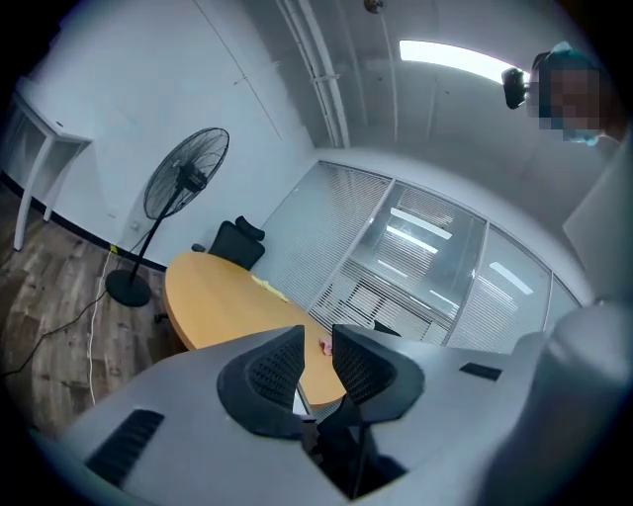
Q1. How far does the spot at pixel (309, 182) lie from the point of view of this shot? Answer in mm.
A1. 1854 mm

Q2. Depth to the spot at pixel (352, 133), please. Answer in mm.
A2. 2014 mm

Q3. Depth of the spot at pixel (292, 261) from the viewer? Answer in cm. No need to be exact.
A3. 147 cm

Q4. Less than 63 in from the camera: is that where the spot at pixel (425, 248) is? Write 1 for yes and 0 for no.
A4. 1

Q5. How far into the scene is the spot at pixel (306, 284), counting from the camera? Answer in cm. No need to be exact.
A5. 133 cm

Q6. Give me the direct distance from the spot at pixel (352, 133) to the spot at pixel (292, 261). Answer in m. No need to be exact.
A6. 2.24 m

